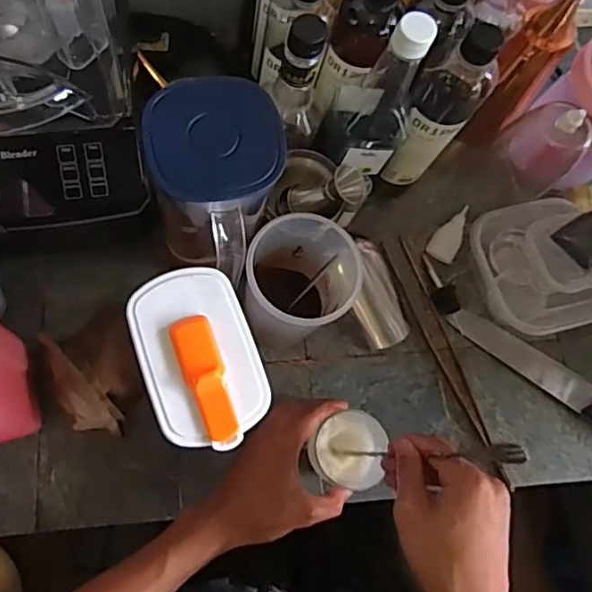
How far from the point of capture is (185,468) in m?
0.624

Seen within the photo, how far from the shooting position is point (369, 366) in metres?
0.681

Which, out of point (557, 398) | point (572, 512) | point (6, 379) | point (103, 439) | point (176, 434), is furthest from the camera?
point (572, 512)

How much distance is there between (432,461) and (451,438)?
0.176 meters

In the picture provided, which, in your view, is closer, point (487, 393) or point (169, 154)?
point (169, 154)

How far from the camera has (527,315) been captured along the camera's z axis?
70.8cm

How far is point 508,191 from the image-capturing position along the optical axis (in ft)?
2.462

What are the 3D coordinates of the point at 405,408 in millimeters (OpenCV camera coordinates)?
(116, 120, 678)

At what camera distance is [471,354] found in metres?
0.701

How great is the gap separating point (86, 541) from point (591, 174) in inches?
38.72

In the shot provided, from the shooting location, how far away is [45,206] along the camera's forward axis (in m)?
0.635

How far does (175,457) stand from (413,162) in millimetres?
417

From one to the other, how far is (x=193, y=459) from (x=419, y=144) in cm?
41.5

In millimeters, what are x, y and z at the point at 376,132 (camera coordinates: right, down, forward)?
(83, -177, 607)

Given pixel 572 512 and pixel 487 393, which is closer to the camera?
pixel 487 393

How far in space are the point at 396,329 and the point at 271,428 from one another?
0.201 meters

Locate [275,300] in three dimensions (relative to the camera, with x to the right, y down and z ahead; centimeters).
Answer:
(-2.5, 0.1, 62.0)

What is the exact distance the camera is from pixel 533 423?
0.694 m

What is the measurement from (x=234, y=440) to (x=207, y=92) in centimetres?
25.6

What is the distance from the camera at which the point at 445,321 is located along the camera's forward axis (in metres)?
0.700

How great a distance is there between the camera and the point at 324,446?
624 millimetres

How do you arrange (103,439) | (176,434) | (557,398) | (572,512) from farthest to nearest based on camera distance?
(572,512) → (557,398) → (103,439) → (176,434)
